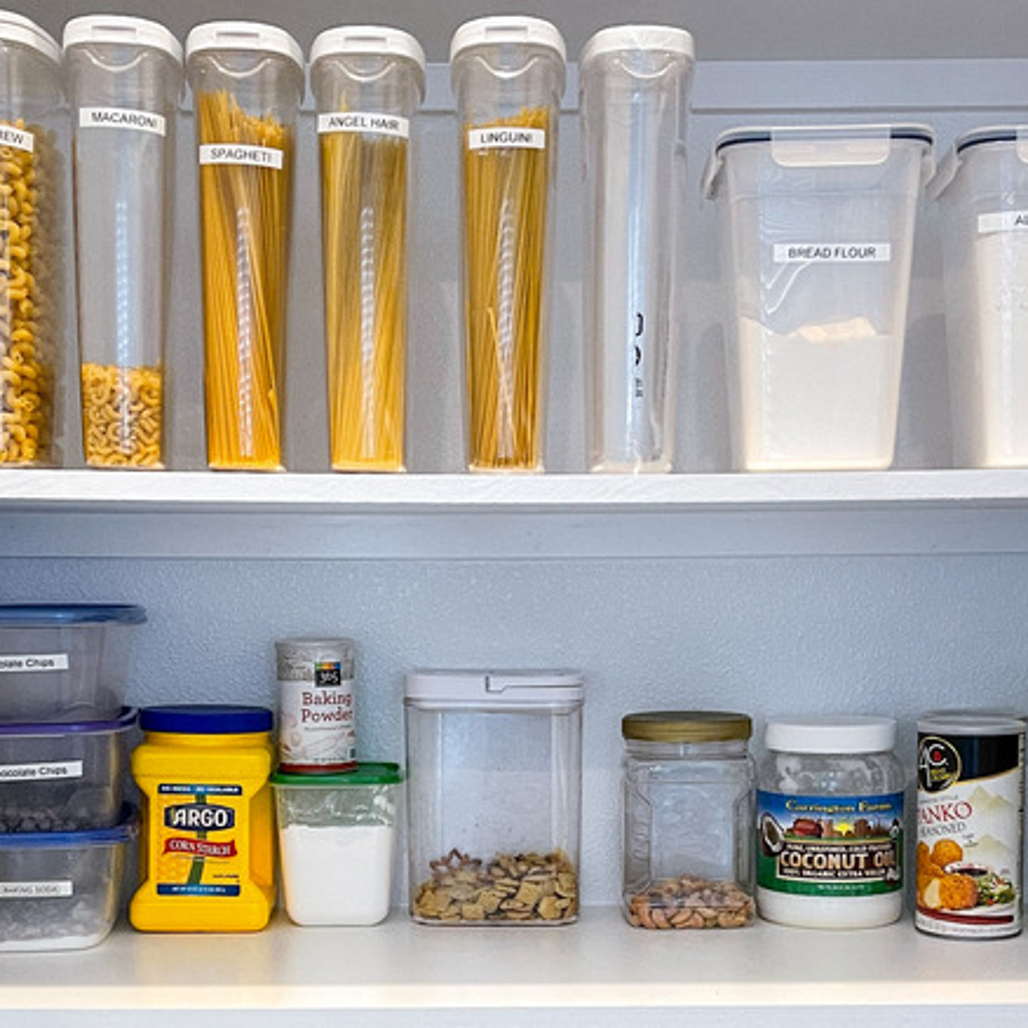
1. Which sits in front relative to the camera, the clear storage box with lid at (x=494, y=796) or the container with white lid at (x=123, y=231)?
container with white lid
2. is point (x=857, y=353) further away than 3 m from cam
No.
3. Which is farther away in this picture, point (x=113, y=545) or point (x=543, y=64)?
point (x=113, y=545)
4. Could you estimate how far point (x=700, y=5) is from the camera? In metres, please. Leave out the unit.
1.53
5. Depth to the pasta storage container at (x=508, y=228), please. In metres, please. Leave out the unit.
1.42
